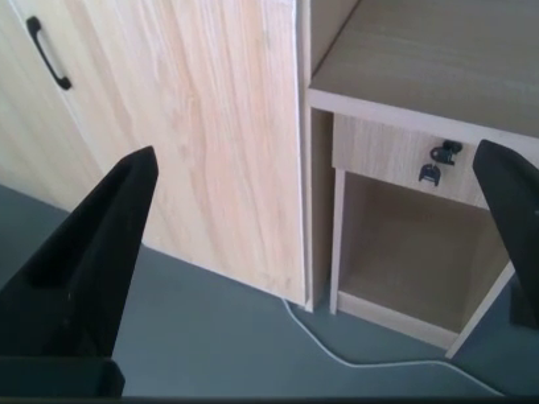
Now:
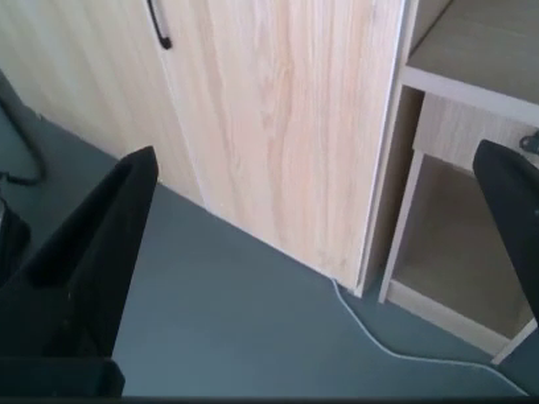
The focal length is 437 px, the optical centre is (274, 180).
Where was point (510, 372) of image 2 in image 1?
[463, 364]
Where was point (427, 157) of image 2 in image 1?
[349, 174]
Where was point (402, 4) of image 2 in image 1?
[293, 28]
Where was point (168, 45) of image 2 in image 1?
[67, 85]
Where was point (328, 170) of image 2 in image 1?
[254, 196]
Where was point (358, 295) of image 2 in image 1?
[309, 310]
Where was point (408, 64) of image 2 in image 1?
[312, 86]
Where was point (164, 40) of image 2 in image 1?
[61, 80]
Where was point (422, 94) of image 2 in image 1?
[330, 115]
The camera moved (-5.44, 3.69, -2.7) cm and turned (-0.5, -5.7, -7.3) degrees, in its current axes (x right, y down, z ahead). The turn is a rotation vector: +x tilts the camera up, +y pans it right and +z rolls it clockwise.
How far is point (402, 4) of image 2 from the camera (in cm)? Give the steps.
Match in image 1: (293, 28)
Lens distortion: small
Corrected for the turn = (293, 28) rotated by (0.5, 5.7, 7.3) degrees = (357, 28)
Parallax in x = 357 - 402 = -45 px
Pixels from centre = 357 - 274 = 83 px
Depth = (focal length * move right - pixels from centre * move ahead) / parallax = (437 * (-5.44) - 83 * (-2.7)) / (-45) = (-2377.28 - (-224.1)) / (-45) = -2153.18 / (-45) = 47.8 cm
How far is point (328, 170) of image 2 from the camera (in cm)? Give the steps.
Match in image 1: (254, 196)
Lens distortion: small
Corrected for the turn = (254, 196) rotated by (0.5, 5.7, 7.3) degrees = (296, 192)
Parallax in x = 296 - 328 = -32 px
Pixels from centre = 296 - 274 = 22 px
Depth = (focal length * move right - pixels from centre * move ahead) / parallax = (437 * (-5.44) - 22 * (-2.7)) / (-32) = (-2377.28 - (-59.4)) / (-32) = -2317.88 / (-32) = 72.4 cm
